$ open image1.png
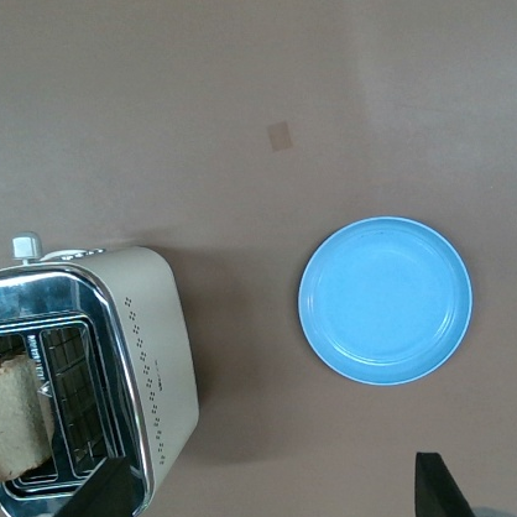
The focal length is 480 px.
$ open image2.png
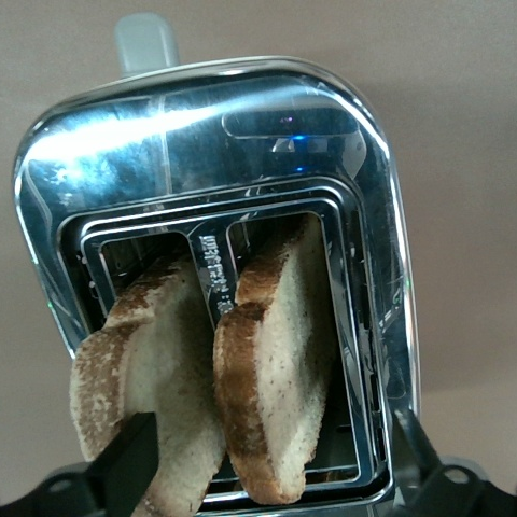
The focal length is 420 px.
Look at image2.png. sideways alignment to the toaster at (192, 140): left: 3 cm
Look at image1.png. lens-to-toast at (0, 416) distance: 40 cm
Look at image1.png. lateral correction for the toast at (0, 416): left
